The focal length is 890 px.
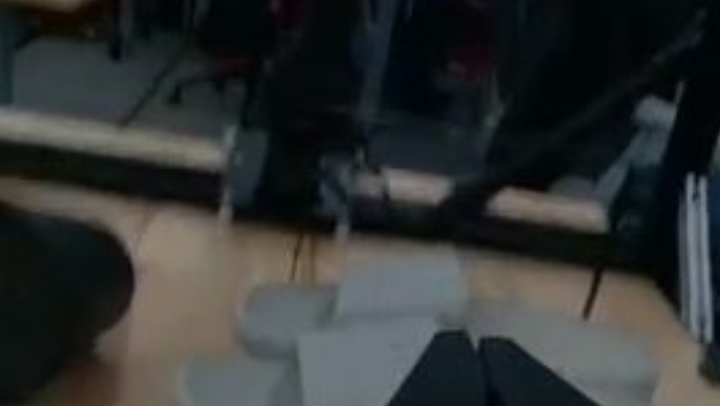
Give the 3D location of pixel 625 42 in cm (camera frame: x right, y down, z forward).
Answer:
(67.3, -40.6, 222.0)

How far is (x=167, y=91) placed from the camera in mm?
4049

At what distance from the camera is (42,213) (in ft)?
1.667

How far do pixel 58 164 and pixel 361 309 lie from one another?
0.455m

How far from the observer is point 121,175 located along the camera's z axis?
0.845 meters

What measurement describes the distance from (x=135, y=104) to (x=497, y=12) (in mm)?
3617

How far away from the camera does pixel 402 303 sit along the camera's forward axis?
501 millimetres

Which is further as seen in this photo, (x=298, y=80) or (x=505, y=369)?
(x=298, y=80)

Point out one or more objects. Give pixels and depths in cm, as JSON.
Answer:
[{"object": "black pot", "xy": [9, 295], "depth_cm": 50.4}]

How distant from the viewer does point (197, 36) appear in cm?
460.2

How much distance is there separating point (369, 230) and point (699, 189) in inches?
12.47

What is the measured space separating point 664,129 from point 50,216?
1.852 ft

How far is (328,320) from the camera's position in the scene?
515 mm

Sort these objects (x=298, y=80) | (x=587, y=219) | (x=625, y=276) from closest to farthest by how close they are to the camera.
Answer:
(x=298, y=80), (x=625, y=276), (x=587, y=219)

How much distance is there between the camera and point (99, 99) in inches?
150.30

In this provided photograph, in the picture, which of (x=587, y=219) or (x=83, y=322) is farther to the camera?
(x=587, y=219)

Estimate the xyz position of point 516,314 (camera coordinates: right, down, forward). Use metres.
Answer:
(0.102, 0.073, 0.567)

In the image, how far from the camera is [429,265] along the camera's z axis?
540 millimetres
